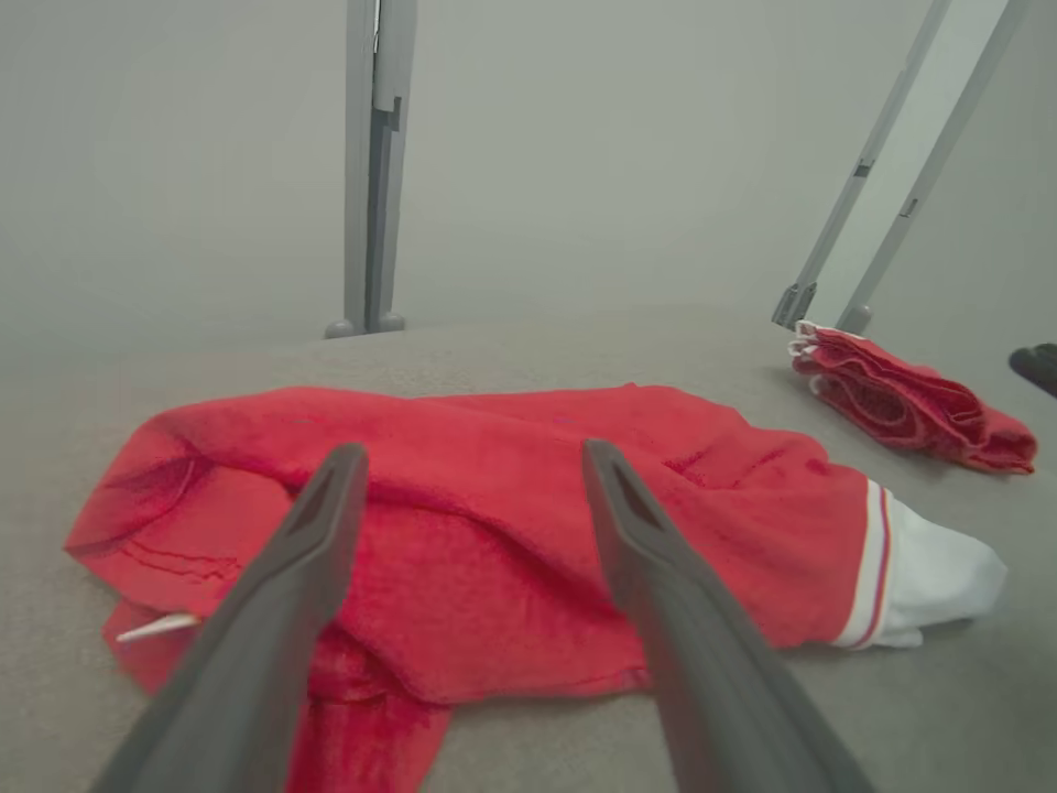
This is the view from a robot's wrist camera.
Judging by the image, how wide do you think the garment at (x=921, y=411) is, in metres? 0.060 metres
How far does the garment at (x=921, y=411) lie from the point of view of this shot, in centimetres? 36.3 centimetres
